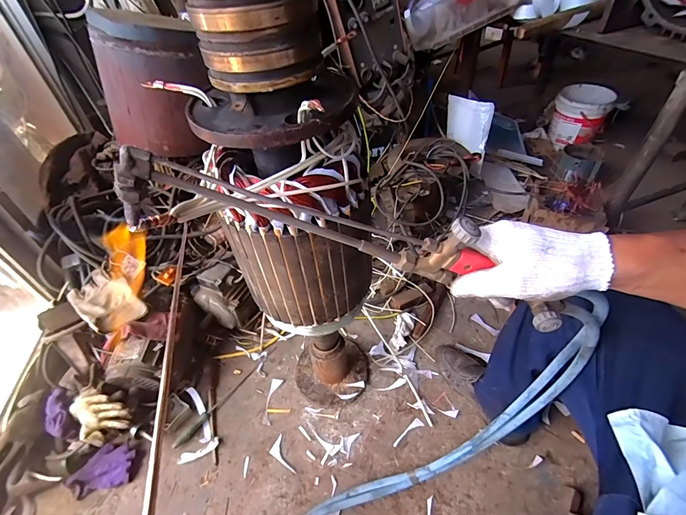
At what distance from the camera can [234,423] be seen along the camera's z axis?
0.875 m

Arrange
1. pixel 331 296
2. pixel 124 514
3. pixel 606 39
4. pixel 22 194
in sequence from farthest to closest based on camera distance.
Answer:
pixel 22 194, pixel 606 39, pixel 124 514, pixel 331 296

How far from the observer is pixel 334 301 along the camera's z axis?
22.04 inches

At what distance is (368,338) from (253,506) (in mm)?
491

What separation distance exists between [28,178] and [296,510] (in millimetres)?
1259

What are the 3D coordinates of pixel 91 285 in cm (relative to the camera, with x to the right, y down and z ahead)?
(-66.6, 7.3, 90.0)

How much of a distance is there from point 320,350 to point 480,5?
1.117m

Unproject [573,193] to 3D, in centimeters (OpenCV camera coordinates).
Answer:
(69.0, -19.0, 101.5)

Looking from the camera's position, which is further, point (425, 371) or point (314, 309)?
point (425, 371)

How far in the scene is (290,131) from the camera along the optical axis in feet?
1.187

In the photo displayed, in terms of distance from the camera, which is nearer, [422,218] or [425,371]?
[425,371]

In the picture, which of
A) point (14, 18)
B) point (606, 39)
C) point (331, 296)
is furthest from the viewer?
point (14, 18)

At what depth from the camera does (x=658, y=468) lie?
36.4 cm

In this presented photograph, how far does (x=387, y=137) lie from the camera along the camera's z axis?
4.335ft

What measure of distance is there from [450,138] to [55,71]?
1.514m

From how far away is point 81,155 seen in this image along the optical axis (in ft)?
3.823

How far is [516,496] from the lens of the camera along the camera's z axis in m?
0.725

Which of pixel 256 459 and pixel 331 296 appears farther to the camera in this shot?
pixel 256 459

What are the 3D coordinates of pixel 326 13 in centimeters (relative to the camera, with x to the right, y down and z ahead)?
(-5.2, -78.7, 109.4)

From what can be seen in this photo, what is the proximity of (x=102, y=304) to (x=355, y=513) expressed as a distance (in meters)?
0.774

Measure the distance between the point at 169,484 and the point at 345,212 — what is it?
77.6 centimetres

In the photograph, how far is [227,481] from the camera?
2.565 ft

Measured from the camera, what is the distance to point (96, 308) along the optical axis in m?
0.845
